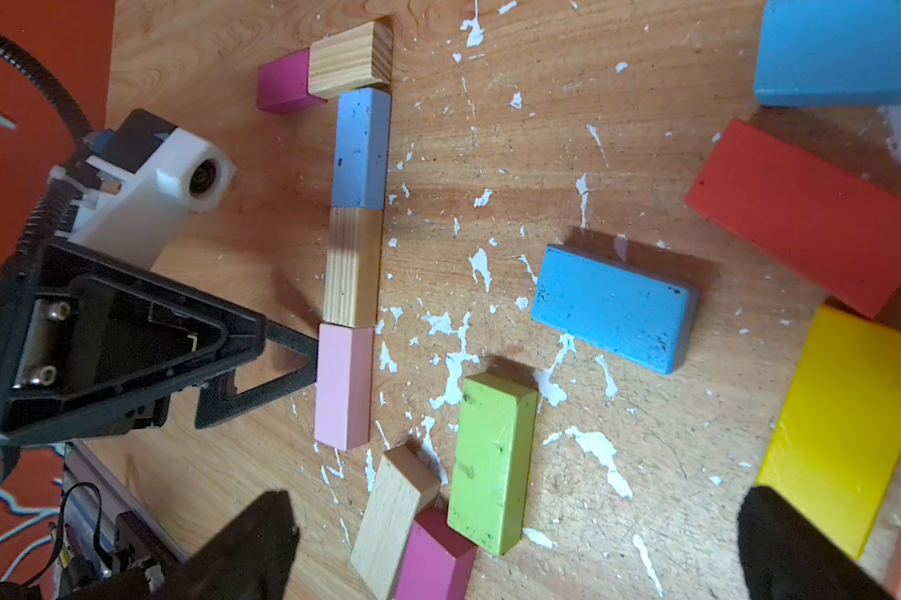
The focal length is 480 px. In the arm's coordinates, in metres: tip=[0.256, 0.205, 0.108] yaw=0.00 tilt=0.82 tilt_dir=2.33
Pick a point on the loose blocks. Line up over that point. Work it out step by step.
Loose blocks: pixel (614, 305)
Going straight down, the gripper lands at: (681, 416)
Offset right in the image: about -0.018 m
Offset up in the image: about 0.036 m
Image right, in the arm's axes = (cos(yaw), sin(yaw)) = (cos(0.00), sin(0.00)) = (1.000, 0.000)
Image up, in the arm's axes = (-sin(yaw), cos(yaw)) = (0.000, 1.000)
Move = offset right * image right + offset up * image up = -0.018 * (1.000, 0.000) + 0.036 * (0.000, 1.000) = (-0.018, 0.036) m
New position = tip + move = (0.256, 0.205) + (-0.018, 0.036) = (0.238, 0.241) m
Length of the move = sqrt((-0.018)^2 + 0.036^2) = 0.040 m
Lined up before moving (within 0.02 m)? 0.040 >= 0.02, so no
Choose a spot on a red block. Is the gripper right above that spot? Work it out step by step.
Red block: pixel (813, 214)
Going straight down, the gripper lands at: (681, 416)
Offset right in the image: about 0.044 m
Offset up in the image: about 0.062 m
Image right, in the arm's axes = (cos(yaw), sin(yaw)) = (cos(0.00), sin(0.00)) = (1.000, 0.000)
Image up, in the arm's axes = (-sin(yaw), cos(yaw)) = (0.000, 1.000)
Move = offset right * image right + offset up * image up = 0.044 * (1.000, 0.000) + 0.062 * (0.000, 1.000) = (0.044, 0.062) m
New position = tip + move = (0.256, 0.205) + (0.044, 0.062) = (0.300, 0.267) m
Length of the move = sqrt(0.044^2 + 0.062^2) = 0.076 m
Lined up (within 0.02 m)? 0.076 >= 0.02, so no
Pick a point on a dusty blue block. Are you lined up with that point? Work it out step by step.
Dusty blue block: pixel (361, 147)
Going straight down, the gripper lands at: (681, 416)
Offset right in the image: about -0.164 m
Offset up in the image: about 0.112 m
Image right, in the arm's axes = (cos(yaw), sin(yaw)) = (cos(0.00), sin(0.00)) = (1.000, 0.000)
Image up, in the arm's axes = (-sin(yaw), cos(yaw)) = (0.000, 1.000)
Move = offset right * image right + offset up * image up = -0.164 * (1.000, 0.000) + 0.112 * (0.000, 1.000) = (-0.164, 0.112) m
New position = tip + move = (0.256, 0.205) + (-0.164, 0.112) = (0.092, 0.317) m
Length of the move = sqrt((-0.164)^2 + 0.112^2) = 0.199 m
Lined up (within 0.02 m)? 0.199 >= 0.02, so no
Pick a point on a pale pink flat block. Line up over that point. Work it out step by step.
Pale pink flat block: pixel (341, 386)
Going straight down, the gripper lands at: (681, 416)
Offset right in the image: about -0.176 m
Offset up in the image: about -0.008 m, after correcting for the viewing angle (in raw pixels, the point is above the landing spot)
Image right, in the arm's axes = (cos(yaw), sin(yaw)) = (cos(0.00), sin(0.00)) = (1.000, 0.000)
Image up, in the arm's axes = (-sin(yaw), cos(yaw)) = (0.000, 1.000)
Move = offset right * image right + offset up * image up = -0.176 * (1.000, 0.000) + (-0.008) * (0.000, 1.000) = (-0.176, -0.008) m
New position = tip + move = (0.256, 0.205) + (-0.176, -0.008) = (0.080, 0.197) m
Length of the move = sqrt((-0.176)^2 + (-0.008)^2) = 0.176 m
Lined up before moving (within 0.02 m)? 0.176 >= 0.02, so no
